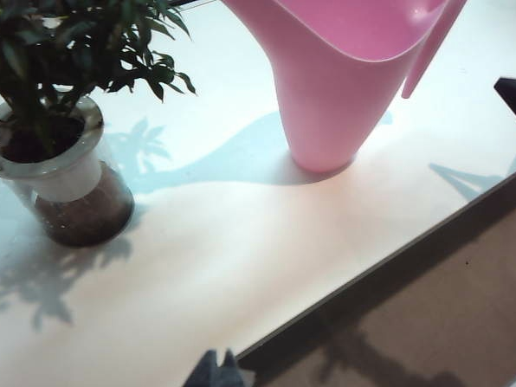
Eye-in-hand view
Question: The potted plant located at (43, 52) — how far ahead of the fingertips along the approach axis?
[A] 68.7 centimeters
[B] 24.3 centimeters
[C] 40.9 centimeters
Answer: B

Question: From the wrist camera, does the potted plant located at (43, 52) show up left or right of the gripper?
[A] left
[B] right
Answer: A

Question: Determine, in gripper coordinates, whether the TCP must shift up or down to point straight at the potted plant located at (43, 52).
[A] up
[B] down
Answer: A

